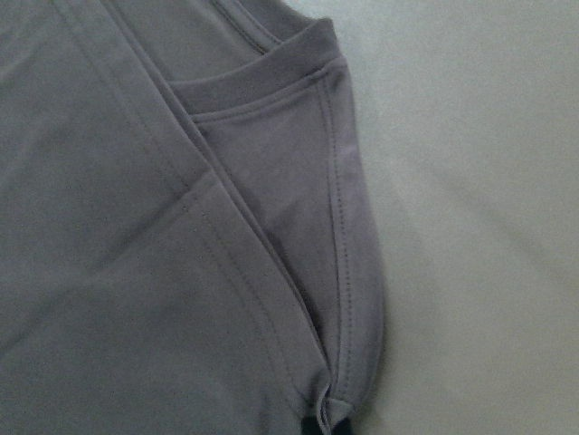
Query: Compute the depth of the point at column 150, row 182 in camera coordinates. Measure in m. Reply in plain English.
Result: Along the camera's viewing axis, the point at column 150, row 182 is 0.19m out.
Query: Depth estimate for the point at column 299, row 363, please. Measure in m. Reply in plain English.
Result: From the lens, the point at column 299, row 363 is about 0.16m away.
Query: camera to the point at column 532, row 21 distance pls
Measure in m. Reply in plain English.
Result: Looking through the camera, the point at column 532, row 21 is about 0.17m away.
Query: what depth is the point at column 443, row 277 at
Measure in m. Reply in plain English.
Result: The scene depth at the point at column 443, row 277 is 0.16m.
